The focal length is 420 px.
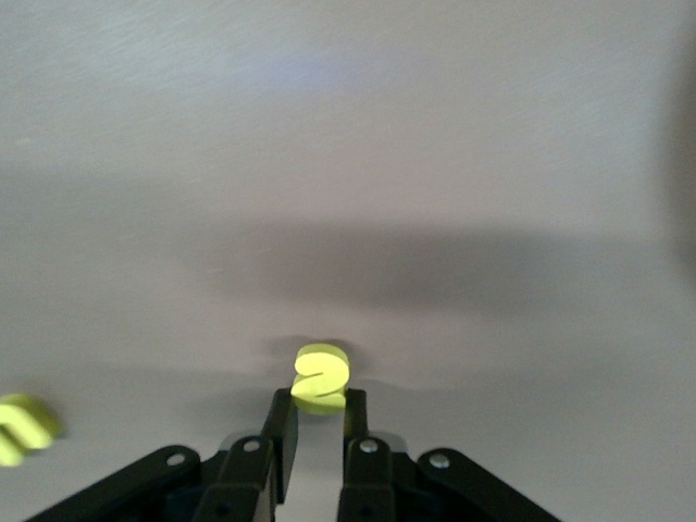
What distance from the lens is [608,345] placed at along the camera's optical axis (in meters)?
0.171

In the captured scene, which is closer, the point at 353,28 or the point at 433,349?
the point at 353,28

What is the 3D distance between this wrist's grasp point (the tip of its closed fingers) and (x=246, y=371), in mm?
35

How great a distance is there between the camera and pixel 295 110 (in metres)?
0.144

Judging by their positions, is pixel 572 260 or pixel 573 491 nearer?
pixel 572 260

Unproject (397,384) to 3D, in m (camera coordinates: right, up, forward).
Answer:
(0.019, -0.050, 0.172)

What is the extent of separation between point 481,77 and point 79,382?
190mm

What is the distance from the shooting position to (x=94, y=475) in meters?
0.177

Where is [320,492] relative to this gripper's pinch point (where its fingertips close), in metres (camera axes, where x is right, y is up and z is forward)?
(-0.003, -0.041, 0.019)

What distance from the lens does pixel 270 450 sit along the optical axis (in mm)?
117

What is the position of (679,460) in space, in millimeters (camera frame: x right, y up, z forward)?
(146, -88, 186)

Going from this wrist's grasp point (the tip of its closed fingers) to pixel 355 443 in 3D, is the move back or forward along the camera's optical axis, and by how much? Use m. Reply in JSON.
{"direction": "back", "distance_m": 0.045}

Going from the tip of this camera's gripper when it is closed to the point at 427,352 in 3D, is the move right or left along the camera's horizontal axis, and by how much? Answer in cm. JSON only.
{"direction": "right", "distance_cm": 4.2}

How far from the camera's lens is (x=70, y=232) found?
0.151m

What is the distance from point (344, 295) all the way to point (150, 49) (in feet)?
0.352

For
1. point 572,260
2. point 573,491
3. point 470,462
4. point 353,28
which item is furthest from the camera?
point 573,491

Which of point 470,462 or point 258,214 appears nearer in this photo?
point 470,462

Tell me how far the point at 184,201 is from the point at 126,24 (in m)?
0.059

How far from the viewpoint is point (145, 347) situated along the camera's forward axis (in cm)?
16.3

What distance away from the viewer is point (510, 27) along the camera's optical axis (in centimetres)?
14.1

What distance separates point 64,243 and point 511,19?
17.6 cm

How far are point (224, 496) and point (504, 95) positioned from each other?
0.482 ft

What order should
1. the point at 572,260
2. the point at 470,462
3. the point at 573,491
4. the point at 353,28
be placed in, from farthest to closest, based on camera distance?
the point at 573,491
the point at 572,260
the point at 353,28
the point at 470,462

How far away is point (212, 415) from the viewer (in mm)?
172

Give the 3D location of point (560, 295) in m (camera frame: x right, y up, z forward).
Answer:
(0.083, -0.013, 0.165)

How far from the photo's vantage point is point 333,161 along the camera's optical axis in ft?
0.489
